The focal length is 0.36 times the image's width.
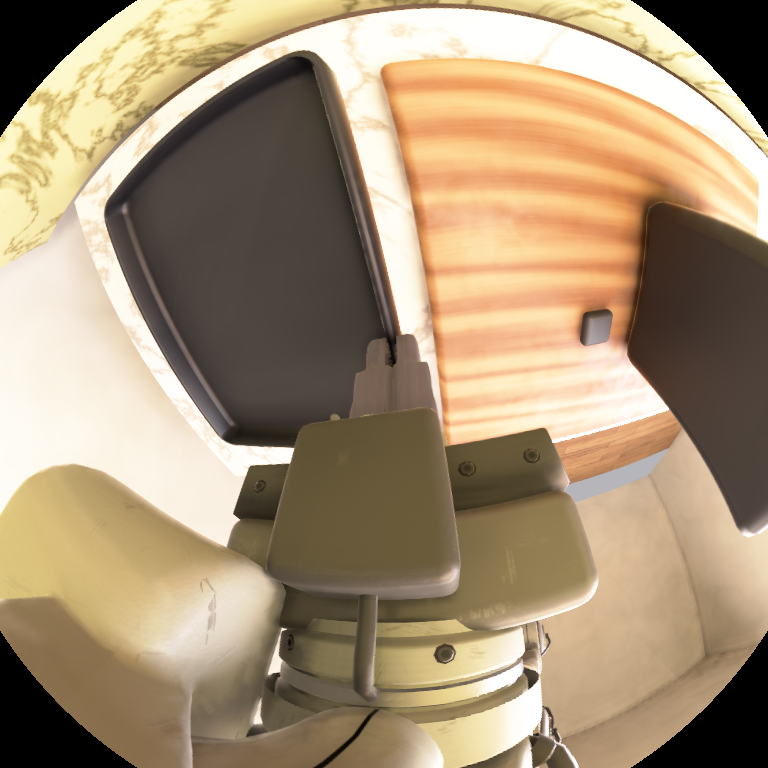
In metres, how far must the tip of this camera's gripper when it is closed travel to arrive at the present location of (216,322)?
0.14

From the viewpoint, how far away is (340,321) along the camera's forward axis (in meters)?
0.17

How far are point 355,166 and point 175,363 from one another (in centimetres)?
21.2

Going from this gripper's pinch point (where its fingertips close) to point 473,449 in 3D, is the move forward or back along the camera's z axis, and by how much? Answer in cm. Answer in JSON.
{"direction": "back", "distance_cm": 8.8}

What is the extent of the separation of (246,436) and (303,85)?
286 mm

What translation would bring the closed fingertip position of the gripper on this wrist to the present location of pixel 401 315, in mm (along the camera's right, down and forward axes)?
(15, -69, 173)

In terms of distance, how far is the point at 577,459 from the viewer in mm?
2089

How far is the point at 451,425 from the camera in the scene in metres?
0.42

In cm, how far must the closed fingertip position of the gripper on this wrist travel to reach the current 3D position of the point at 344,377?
5.5

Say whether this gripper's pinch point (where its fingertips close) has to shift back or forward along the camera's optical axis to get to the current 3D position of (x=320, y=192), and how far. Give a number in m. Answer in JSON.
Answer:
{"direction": "back", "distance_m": 0.037}

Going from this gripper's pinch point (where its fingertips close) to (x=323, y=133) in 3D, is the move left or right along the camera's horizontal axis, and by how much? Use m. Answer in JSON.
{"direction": "left", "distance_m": 0.038}

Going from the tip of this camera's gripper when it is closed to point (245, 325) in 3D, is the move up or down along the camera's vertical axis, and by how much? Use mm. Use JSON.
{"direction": "up", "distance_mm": 27}

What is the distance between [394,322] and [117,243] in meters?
0.23

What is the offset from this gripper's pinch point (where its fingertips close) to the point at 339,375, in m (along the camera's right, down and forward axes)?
(-0.039, 0.009, 0.041)

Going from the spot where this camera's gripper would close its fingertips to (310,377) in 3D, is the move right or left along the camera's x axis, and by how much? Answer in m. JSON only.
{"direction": "left", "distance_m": 0.063}

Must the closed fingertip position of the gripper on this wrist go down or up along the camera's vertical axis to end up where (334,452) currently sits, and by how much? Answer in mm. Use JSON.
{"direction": "down", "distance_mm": 29}

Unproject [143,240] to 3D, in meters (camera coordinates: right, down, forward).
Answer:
(-0.195, -0.116, 0.140)

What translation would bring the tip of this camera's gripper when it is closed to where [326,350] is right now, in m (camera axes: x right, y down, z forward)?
(-0.046, -0.008, 0.028)

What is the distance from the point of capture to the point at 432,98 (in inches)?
5.99

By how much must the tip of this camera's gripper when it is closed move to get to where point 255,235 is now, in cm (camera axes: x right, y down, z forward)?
(-8.5, -7.5, -1.9)
